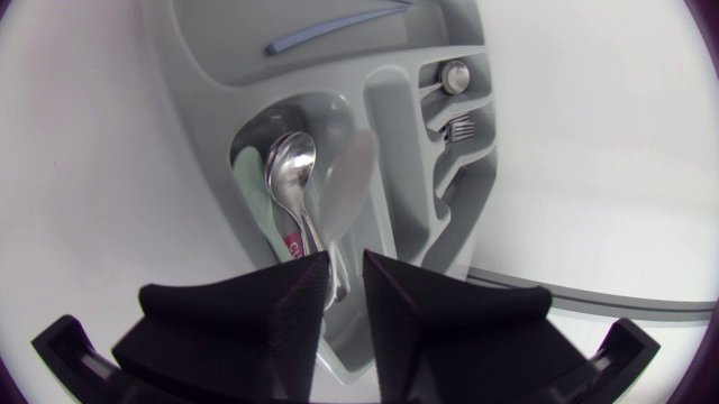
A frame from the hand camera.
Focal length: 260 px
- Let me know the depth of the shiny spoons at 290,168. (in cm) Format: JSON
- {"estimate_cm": 12.2}
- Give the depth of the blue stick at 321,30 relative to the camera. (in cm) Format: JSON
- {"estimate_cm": 13.6}
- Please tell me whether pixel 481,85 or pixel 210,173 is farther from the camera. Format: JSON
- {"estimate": "pixel 481,85"}
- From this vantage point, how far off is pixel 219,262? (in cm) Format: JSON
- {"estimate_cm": 11.2}
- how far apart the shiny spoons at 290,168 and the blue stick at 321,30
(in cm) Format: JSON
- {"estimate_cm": 9.0}
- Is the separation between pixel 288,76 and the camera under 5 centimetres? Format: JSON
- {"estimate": false}
